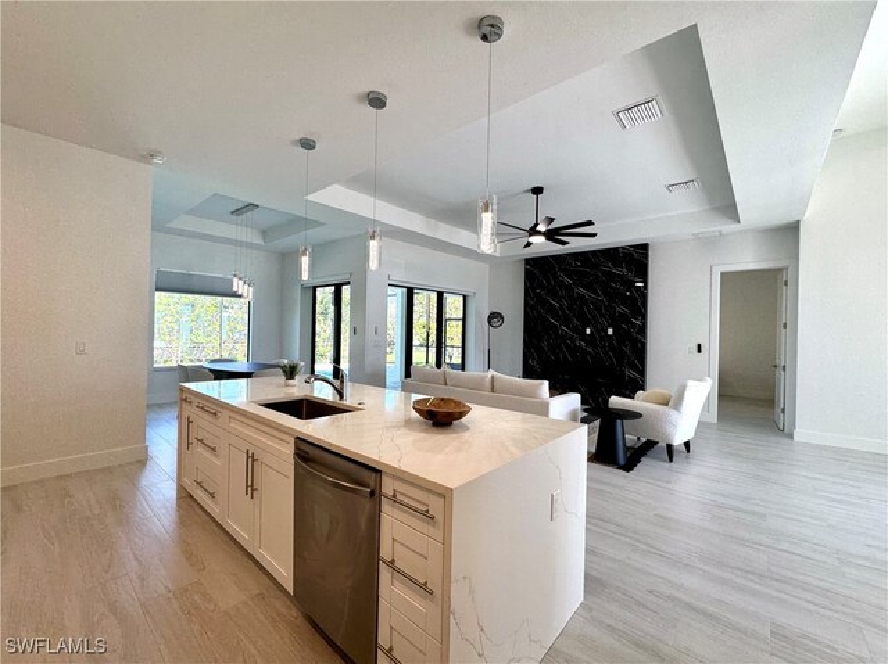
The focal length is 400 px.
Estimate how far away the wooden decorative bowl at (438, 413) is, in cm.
186.1
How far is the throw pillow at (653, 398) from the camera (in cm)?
443.0
